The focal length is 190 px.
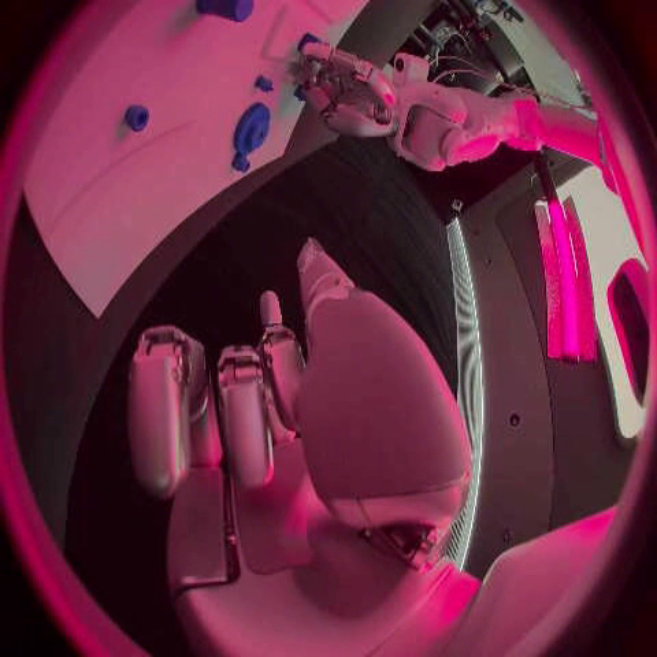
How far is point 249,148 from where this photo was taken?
188 mm

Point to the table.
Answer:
[370,234]

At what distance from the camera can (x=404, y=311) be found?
0.82 m

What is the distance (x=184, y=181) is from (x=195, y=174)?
16 millimetres

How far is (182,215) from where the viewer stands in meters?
0.18

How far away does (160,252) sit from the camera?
177 mm

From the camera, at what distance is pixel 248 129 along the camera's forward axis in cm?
16.5

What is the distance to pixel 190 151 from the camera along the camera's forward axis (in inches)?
4.85

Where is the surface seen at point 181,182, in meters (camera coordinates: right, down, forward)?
(-0.152, -0.125, 0.139)

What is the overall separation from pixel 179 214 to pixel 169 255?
0.196ft

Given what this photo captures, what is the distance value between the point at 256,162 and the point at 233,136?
4.18 inches

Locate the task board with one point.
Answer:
(137, 193)

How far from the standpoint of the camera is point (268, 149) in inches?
10.42

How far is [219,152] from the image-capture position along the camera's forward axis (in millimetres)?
164

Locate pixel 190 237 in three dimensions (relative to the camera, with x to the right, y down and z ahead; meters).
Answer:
(-0.209, -0.115, 0.234)
